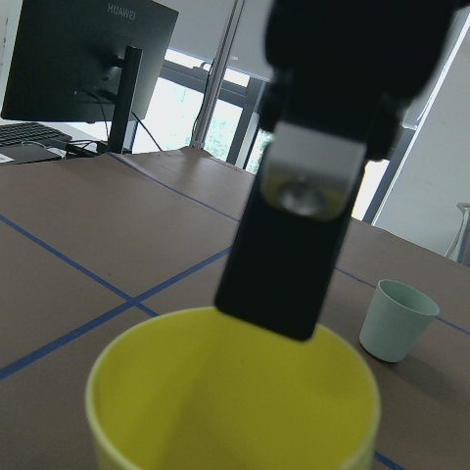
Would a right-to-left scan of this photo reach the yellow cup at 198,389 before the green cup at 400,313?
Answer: No
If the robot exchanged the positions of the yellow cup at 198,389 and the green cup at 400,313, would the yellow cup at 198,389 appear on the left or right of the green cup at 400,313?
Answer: Right
